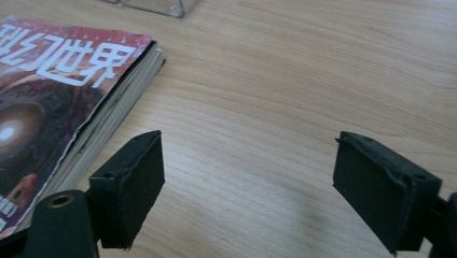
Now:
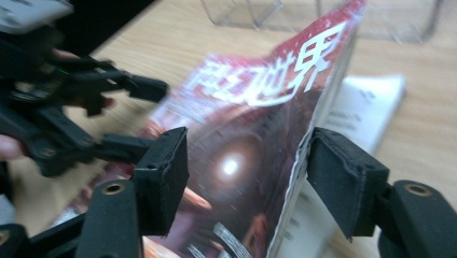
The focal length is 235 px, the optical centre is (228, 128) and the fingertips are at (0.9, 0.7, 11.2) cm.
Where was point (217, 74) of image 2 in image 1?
[10, 37]
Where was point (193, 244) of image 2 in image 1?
out of view
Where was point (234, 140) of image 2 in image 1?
[14, 106]
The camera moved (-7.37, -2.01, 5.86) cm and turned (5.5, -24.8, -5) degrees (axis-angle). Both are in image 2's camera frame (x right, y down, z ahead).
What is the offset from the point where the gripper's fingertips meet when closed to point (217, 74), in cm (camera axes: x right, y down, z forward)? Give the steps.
In image 1: (10, 37)
Lens distortion: small
Corrected for the turn = (10, 37) rotated by (-5.5, 24.8, 5) degrees = (160, 69)
Parallax in x = 160 - 217 = -57 px
Pixels from centre = 160 - 228 = -68 px
Depth = (focal length * move right - pixels from centre * move ahead) / parallax = (235 * (-7.37) - (-68) * 5.86) / (-57) = (-1731.95 - (-398.48)) / (-57) = -1333.47 / (-57) = 23.4 cm
Right of the camera = (x - centre x) * depth / focal length = (217 - 228) * 23.4 / 235 = -1.1 cm
Down from the camera = (y - centre y) * depth / focal length = (74 - 128) * 23.4 / 235 = -5.4 cm
Offset = (right, down, depth) - fingertips = (-1.1, -5.4, 23.4) - (0.9, 0.7, 11.2) = (-2.0, -6.1, 12.2) cm
Is that point where the fingertips would close? no
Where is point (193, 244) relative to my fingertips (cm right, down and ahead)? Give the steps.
In image 1: out of view, so can't triangulate
Depth by eye ≈ 13.6 cm
Right of the camera = (x - centre x) * depth / focal length = (193 - 228) * 13.6 / 235 = -2.0 cm
Down from the camera = (y - centre y) * depth / focal length = (244 - 128) * 13.6 / 235 = 6.7 cm
Offset = (right, down, depth) - fingertips = (-2.0, 6.7, 13.6) - (0.9, 0.7, 11.2) = (-2.9, 6.0, 2.4) cm
Is that point where the fingertips would close? no
